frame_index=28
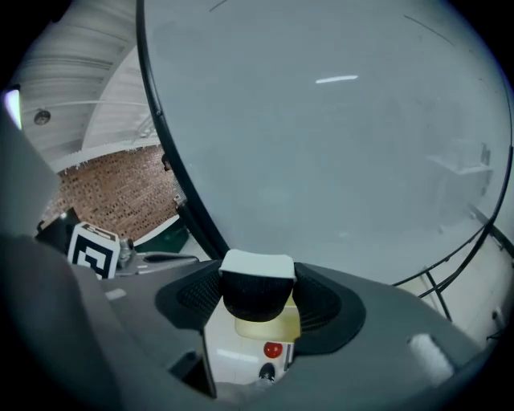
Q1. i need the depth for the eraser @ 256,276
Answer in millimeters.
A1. 71 mm

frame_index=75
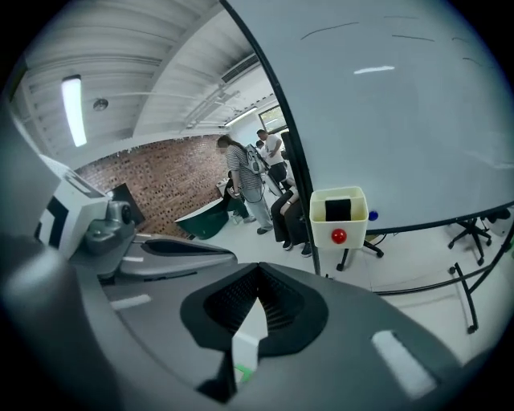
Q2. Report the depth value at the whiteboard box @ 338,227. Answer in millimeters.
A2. 213 mm

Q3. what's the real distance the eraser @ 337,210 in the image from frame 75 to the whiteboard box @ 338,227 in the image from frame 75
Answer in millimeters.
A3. 35 mm

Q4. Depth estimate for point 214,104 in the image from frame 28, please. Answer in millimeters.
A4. 83 mm

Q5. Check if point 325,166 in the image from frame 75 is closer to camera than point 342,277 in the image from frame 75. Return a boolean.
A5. True

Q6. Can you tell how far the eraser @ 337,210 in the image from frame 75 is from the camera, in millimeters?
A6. 222 mm

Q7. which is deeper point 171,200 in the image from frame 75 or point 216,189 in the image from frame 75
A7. Point 216,189 in the image from frame 75

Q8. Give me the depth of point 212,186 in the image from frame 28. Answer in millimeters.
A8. 122 mm

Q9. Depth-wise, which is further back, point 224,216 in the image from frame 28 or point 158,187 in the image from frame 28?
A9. Point 158,187 in the image from frame 28

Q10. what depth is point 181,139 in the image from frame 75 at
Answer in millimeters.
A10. 2731 mm

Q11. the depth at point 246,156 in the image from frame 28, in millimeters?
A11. 102 mm

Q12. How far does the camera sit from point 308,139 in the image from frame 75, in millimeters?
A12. 253 mm

